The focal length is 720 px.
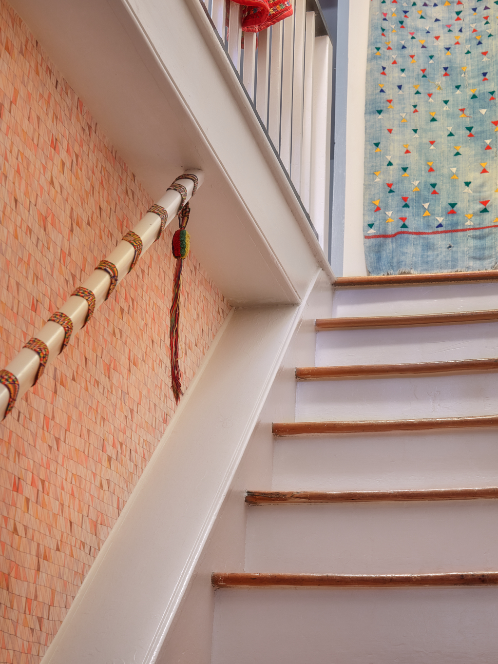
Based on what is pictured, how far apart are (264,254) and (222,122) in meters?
0.36

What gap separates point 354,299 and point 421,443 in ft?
2.63

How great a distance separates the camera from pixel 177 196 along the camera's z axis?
119 cm

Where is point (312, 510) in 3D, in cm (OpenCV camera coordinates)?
(12, 35, 142)

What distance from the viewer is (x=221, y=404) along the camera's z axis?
156 centimetres

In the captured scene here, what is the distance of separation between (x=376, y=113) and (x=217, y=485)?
211 centimetres

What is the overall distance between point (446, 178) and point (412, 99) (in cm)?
39

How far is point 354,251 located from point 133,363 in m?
1.74

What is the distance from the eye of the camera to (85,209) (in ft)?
3.93

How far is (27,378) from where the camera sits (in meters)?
0.80

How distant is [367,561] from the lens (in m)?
1.36

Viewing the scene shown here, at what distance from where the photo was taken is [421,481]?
1.51 metres

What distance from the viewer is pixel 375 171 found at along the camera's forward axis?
2.90 m

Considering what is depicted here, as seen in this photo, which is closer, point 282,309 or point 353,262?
point 282,309

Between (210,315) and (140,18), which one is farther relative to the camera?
(210,315)

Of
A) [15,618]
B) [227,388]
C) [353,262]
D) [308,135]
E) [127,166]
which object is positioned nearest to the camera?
[15,618]

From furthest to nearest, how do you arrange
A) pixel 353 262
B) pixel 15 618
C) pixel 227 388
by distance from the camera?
pixel 353 262
pixel 227 388
pixel 15 618

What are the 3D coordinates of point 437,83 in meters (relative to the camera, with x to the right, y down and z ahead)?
(0.77, -1.01, 2.92)

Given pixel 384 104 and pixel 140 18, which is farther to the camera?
pixel 384 104

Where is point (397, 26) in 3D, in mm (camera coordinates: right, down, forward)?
(631, -1294, 3041)

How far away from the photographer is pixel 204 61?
1266 mm

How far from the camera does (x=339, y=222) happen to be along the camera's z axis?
2.96m

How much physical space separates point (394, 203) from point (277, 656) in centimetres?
199
